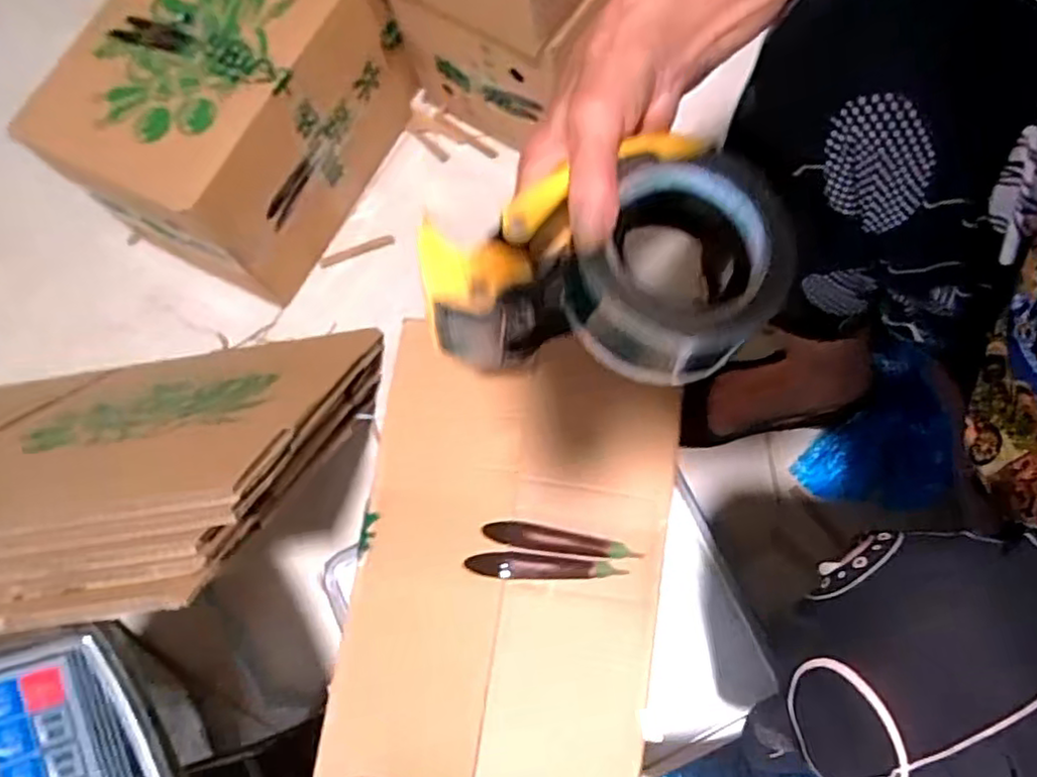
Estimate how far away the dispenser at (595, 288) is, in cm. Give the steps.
Edge pixels: (418, 255), (797, 255)
Actual span ≈ 18.6 cm
Apparent span = 797 − 418 = 379 px
Focal length ≈ 670 px
Depth = focal length × actual span ÷ apparent span = 670 × 18.6 ÷ 379 = 32.9 cm
